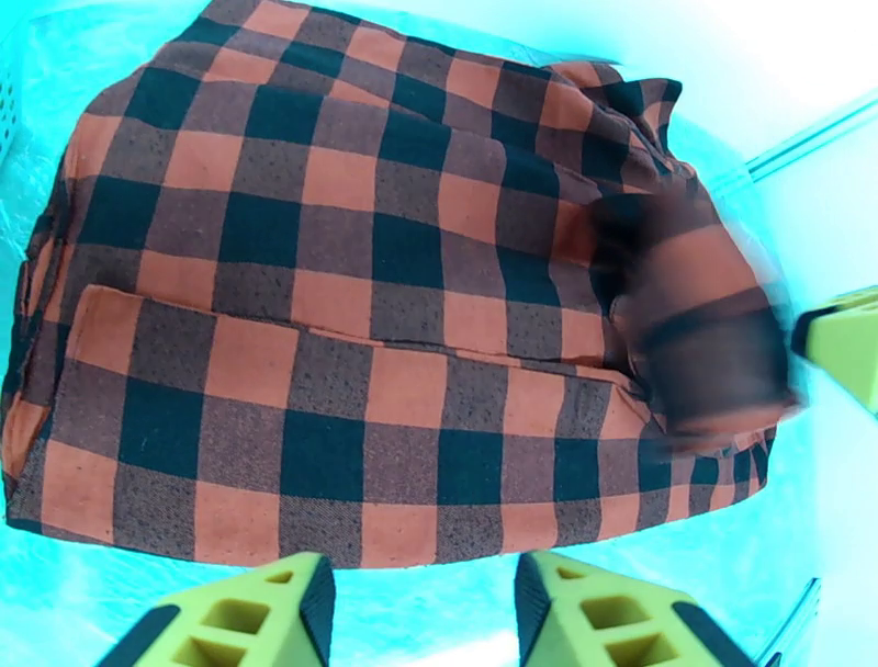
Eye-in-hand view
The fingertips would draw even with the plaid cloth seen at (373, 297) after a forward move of 6 inches.
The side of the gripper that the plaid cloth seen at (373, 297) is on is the left.
